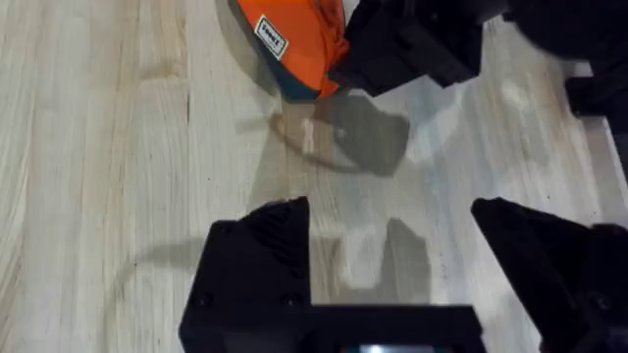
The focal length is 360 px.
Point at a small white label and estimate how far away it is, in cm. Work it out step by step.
Position in the image: (269, 34)
Edge pixels: (258, 23), (284, 52)
Size in pixels = sqrt((284 - 258)**2 + (52 - 23)**2) = 39 px
Physical size ~ 3.7 cm
Depth = focal length * physical size / size in pixels = 360 * 3.7 / 39 = 34.2 cm
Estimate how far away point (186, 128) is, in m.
0.341
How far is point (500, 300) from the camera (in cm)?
33.3
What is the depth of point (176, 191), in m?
0.325
